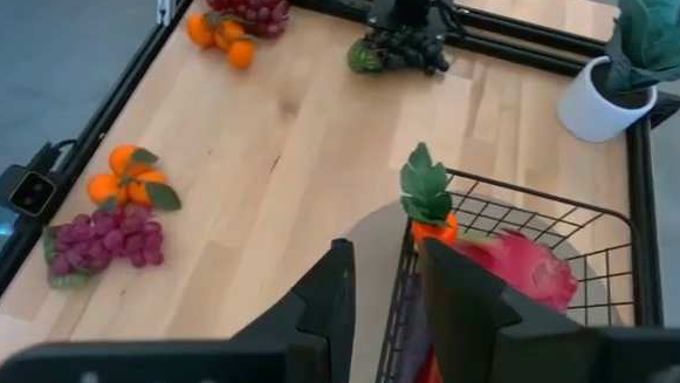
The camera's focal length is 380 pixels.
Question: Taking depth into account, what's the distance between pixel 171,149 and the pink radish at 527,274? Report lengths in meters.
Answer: Close to 0.458 m.

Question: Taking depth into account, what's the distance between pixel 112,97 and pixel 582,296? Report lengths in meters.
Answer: Close to 0.678 m.

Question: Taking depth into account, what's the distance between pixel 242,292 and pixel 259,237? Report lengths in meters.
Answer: Close to 0.068 m.

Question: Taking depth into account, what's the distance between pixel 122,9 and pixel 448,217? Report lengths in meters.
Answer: Close to 1.996 m.

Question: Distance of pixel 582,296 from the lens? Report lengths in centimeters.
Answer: Pixel 582,296 sits about 45.0 cm away.

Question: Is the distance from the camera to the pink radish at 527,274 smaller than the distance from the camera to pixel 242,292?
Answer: yes

